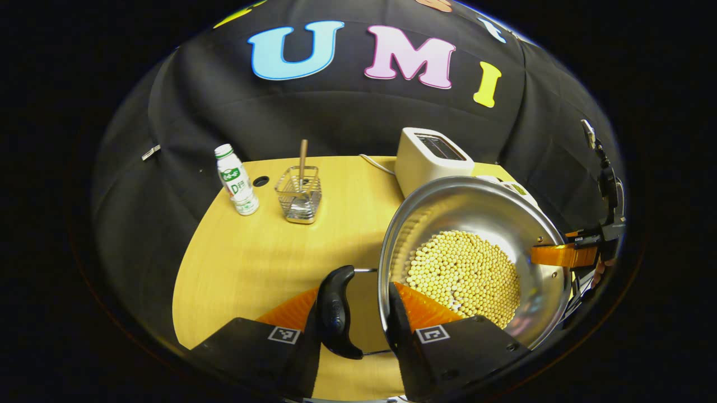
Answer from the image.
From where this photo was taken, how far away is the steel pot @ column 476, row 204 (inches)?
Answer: 8.0 in
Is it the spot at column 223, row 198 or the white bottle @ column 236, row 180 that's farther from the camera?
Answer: the spot at column 223, row 198
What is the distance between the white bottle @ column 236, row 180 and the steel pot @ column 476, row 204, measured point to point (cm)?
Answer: 43.7 cm
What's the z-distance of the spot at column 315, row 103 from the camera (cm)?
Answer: 53.4 cm
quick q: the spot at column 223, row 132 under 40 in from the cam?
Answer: yes
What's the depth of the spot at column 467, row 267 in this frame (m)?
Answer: 0.186 m
